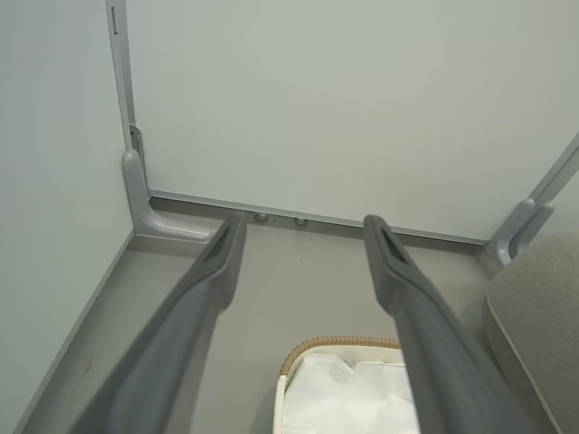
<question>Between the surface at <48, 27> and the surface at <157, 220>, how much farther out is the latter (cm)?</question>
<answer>31.7cm</answer>
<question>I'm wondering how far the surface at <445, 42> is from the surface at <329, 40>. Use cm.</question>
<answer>21.4cm</answer>
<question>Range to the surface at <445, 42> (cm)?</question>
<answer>50.5cm</answer>
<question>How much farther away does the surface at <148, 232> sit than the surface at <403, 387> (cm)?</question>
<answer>13.5cm</answer>
